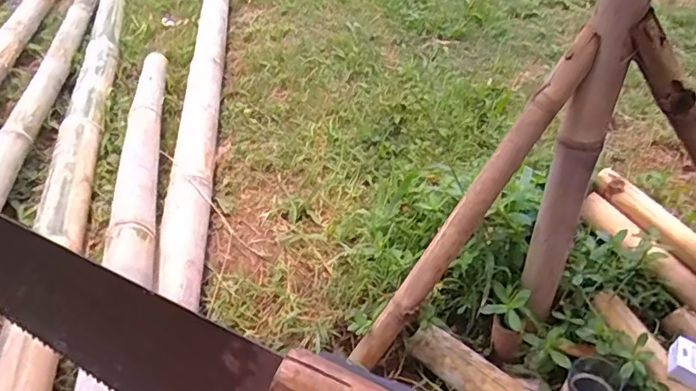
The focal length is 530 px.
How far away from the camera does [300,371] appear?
8.69 inches

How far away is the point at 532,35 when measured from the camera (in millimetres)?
1552

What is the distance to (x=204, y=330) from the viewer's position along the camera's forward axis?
238mm

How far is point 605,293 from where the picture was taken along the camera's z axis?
2.748 feet

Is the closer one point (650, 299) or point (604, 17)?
point (604, 17)

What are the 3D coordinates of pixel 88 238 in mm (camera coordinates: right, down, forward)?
(-474, 79, 986)

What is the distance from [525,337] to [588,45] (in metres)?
0.427

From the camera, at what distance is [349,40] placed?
152.7cm

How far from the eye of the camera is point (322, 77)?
1.365 m

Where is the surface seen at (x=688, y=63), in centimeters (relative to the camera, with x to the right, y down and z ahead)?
(91.2, -35.3, 137.4)

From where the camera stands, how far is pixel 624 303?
32.75 inches

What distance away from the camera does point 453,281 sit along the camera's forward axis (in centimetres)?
85.7

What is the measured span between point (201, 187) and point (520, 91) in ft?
2.642

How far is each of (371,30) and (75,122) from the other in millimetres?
842

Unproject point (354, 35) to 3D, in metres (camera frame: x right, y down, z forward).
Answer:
(0.020, -0.468, 1.554)

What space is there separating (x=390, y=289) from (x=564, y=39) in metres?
1.121

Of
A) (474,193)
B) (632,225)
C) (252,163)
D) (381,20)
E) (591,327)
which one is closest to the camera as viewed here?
(474,193)

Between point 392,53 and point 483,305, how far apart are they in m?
0.903

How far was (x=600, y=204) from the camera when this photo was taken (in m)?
0.929

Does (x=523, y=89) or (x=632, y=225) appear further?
(x=523, y=89)

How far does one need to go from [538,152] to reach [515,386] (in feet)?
1.475

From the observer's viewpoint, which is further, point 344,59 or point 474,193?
point 344,59

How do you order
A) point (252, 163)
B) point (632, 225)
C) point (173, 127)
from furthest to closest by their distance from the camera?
point (173, 127)
point (252, 163)
point (632, 225)
